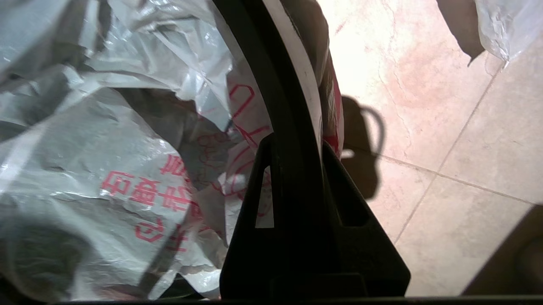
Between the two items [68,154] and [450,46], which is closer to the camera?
[68,154]

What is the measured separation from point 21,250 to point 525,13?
0.481 meters

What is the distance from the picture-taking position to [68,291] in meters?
0.192

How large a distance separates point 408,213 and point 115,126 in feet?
1.494

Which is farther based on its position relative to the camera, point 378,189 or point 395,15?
point 378,189

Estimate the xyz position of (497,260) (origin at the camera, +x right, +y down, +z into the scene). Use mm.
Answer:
(419, 202, 494)

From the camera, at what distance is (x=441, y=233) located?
0.477 meters

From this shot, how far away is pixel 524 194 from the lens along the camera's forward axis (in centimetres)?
44.1

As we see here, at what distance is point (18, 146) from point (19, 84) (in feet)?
0.166

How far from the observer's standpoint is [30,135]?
188 millimetres

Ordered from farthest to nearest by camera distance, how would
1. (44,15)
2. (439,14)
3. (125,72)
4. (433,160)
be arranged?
(433,160) > (439,14) > (125,72) > (44,15)

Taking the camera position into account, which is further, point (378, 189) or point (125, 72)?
point (378, 189)

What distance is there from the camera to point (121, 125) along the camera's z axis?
226mm

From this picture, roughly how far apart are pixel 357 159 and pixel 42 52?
0.393 m

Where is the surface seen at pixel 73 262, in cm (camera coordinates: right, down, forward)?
(-14.2, 8.1, 19.6)

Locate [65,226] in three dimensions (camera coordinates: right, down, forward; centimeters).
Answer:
(-14.9, 5.5, 19.7)

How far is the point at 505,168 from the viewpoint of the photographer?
42.5 cm

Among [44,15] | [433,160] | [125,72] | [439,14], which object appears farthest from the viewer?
[433,160]

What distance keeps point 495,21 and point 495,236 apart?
1.264 feet

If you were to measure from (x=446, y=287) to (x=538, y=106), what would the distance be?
36.1cm

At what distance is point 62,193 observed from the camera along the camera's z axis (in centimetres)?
19.7

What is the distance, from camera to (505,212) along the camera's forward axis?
1.494 feet

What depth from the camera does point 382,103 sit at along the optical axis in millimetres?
398
